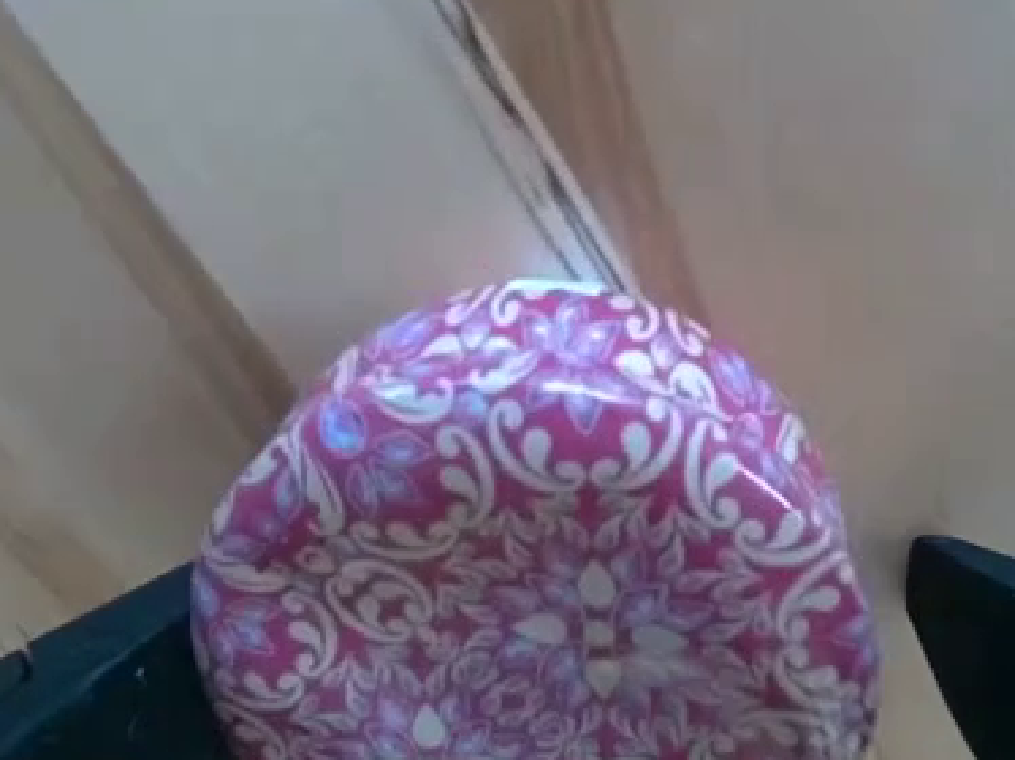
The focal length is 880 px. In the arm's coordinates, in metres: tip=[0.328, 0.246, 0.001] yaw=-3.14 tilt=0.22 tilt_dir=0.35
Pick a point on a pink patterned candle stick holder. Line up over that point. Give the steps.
Pink patterned candle stick holder: at (546, 647)
Going straight down, the gripper lands at: (617, 568)
Offset right in the picture ~ -0.003 m
Offset up in the picture ~ 0.013 m (as if seen from straight overhead; perspective puts the point's pixel below the landing spot)
Picture right, in the arm's axes = (cos(yaw), sin(yaw)) = (cos(-3.14), sin(-3.14)) = (-1.000, -0.002)
Picture up, in the arm's axes = (-sin(yaw), cos(yaw)) = (0.002, -1.000)
Move = offset right * picture right + offset up * picture up = -0.003 * (-1.000, -0.002) + 0.013 * (0.002, -1.000) = (0.003, -0.013) m
New position = tip + move = (0.328, 0.246) + (0.003, -0.013) = (0.331, 0.233) m
Distance to move = sqrt(0.003**2 + (-0.013)**2) = 0.013 m
Lined up before the move (within 0.02 m)? 0.013 < 0.02, so yes
